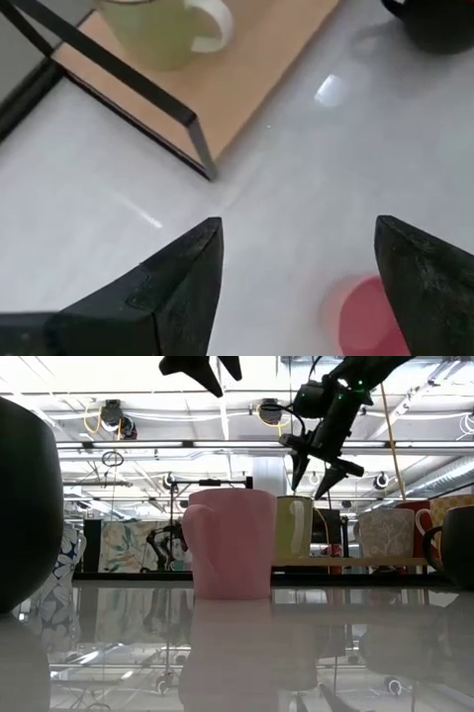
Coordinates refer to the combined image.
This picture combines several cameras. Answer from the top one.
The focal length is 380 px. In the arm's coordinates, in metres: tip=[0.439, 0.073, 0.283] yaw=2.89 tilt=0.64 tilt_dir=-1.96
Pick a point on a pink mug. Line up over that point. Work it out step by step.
Pink mug: at (367, 323)
Spot straight below the gripper: (250, 267)
Error right in the image ≈ 0.115 m
Error up in the image ≈ -0.054 m
Image right, in the arm's axes = (cos(yaw), sin(yaw)) = (cos(2.89), sin(2.89)) = (-0.969, 0.249)
Image up, in the arm's axes = (-sin(yaw), cos(yaw)) = (-0.249, -0.969)
Move = error right · image right + error up · image up = 0.115 · (-0.969, 0.249) + (-0.054) · (-0.249, -0.969) = (-0.098, 0.081) m
Goal = tip + move = (0.439, 0.073) + (-0.098, 0.081) = (0.341, 0.154) m
Distance to move = √((-0.098)² + 0.081²) = 0.127 m
Lined up already (within 0.02 m)? 0.127 ≥ 0.02, so no
